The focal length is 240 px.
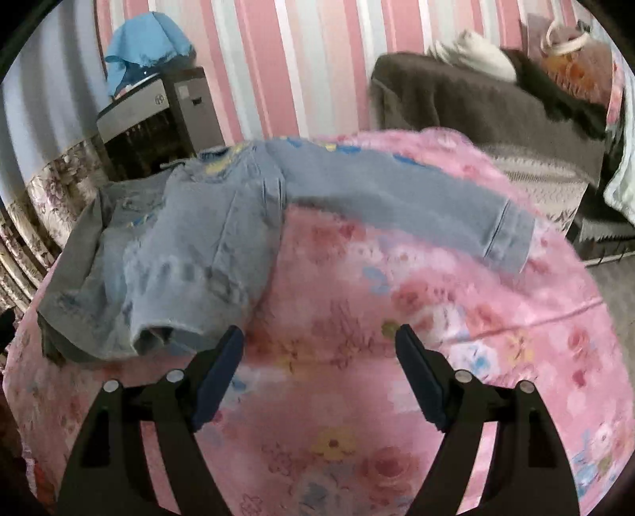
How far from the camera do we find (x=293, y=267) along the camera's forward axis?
8.35 inches

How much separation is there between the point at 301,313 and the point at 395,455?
0.391 ft

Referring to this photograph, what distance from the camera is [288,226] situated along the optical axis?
0.255 m

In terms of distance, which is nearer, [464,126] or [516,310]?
[516,310]

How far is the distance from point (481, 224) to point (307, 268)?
16.6 centimetres

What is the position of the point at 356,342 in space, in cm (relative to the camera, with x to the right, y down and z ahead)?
(2.5, 5.4, 15.4)

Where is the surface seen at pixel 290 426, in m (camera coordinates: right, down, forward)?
(-0.016, 0.100, 0.122)

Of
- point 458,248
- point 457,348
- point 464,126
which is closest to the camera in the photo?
point 457,348

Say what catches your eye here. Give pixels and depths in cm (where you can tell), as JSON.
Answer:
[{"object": "pink floral bedspread", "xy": [397, 318], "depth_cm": 16.0}, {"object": "denim jacket", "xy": [206, 254]}, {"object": "blue cloth", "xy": [147, 44]}, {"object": "brown sofa", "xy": [496, 107], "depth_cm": 34.9}]

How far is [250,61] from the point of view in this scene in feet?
2.187

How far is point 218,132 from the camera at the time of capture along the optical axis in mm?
856

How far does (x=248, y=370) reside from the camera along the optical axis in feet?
0.495

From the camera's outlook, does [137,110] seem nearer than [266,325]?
No

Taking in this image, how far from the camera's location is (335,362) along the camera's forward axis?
14.7 centimetres

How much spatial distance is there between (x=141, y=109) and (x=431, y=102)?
0.813 m

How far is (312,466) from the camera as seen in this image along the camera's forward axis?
102 mm

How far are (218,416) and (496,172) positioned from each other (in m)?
0.471

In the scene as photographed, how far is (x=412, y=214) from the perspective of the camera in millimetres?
221
